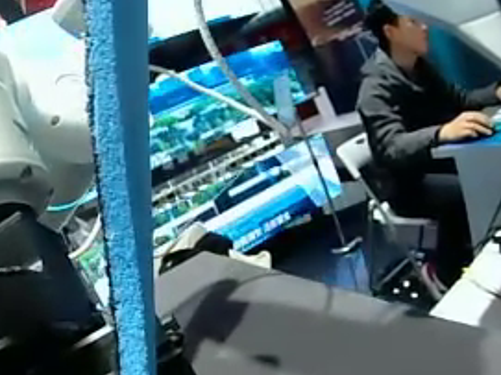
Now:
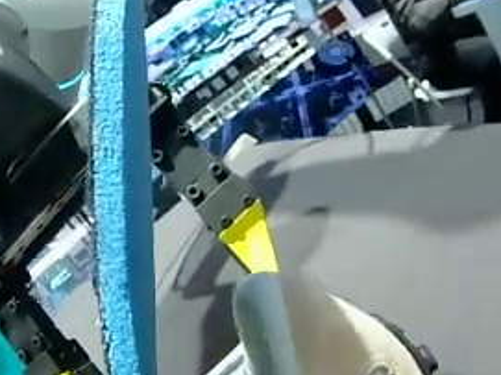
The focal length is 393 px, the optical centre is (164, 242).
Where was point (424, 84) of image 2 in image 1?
[383, 206]
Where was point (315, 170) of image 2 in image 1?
[272, 311]
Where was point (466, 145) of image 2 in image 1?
[419, 334]
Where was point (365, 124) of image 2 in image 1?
[315, 225]
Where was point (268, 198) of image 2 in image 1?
[224, 326]
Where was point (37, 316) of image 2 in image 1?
out of view
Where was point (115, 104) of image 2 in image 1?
moved
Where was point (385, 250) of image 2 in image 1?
out of view
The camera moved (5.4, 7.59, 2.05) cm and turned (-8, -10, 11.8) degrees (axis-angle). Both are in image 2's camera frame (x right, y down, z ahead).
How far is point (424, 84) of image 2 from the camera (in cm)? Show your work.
Match in image 1: (383, 206)
Lens distortion: too large to triangulate
Depth ≈ 119.9 cm
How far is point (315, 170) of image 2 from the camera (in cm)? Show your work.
Match in image 1: (272, 311)
Lens distortion: too large to triangulate
Depth ≈ 48.0 cm
